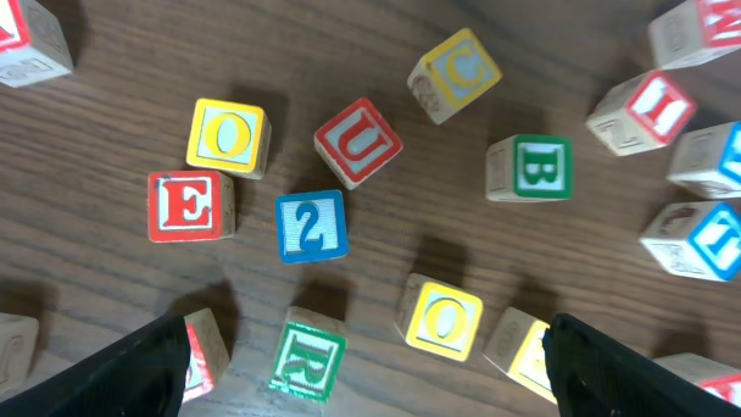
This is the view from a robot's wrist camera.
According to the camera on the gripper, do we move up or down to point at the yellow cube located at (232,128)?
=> Up
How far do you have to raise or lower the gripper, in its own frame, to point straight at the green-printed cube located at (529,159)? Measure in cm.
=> Up 0.7 cm
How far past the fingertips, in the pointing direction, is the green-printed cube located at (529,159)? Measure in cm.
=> 10.4 cm
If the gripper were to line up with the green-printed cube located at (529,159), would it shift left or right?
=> Right
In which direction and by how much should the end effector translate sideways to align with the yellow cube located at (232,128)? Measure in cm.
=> Left 5.6 cm
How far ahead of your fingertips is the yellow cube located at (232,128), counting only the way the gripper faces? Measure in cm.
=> 9.6 cm
